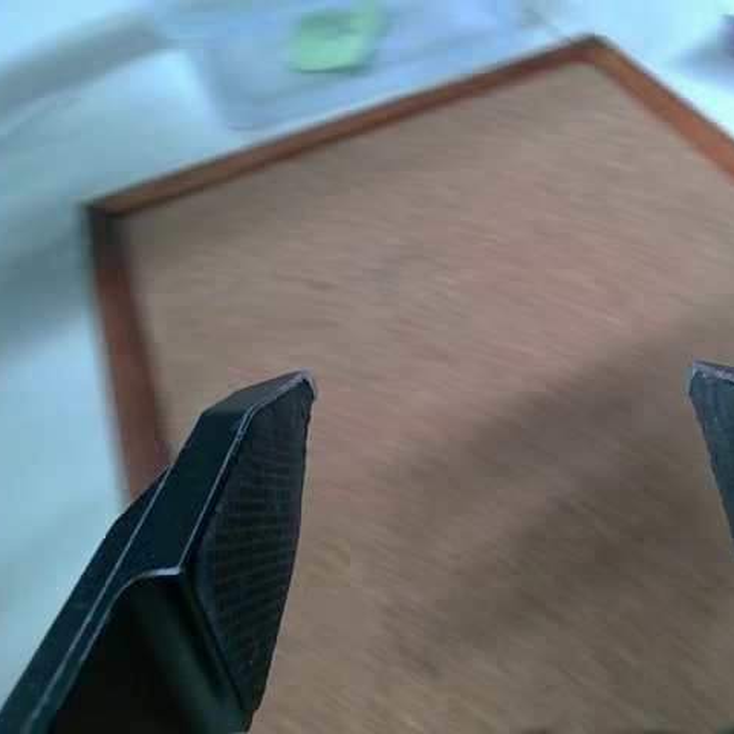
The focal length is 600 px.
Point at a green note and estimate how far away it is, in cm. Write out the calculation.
Location: (334, 38)
Endpoints: (289, 47), (381, 29)
Size in pixels = √((381 - 289)² + (47 - 29)²) = 94 px
Physical size ≈ 6.1 cm
Depth = focal length × physical size / size in pixels = 600 × 6.1 / 94 = 38.9 cm
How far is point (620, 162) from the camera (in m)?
0.29
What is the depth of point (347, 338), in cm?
23.6
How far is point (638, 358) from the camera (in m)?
0.22
